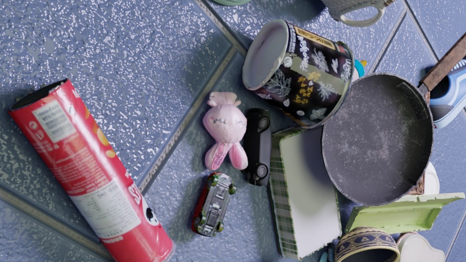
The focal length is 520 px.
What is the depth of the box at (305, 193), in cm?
83.3
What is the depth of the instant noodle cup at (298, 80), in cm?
73.6
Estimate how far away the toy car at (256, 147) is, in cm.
75.6
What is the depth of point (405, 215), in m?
0.92
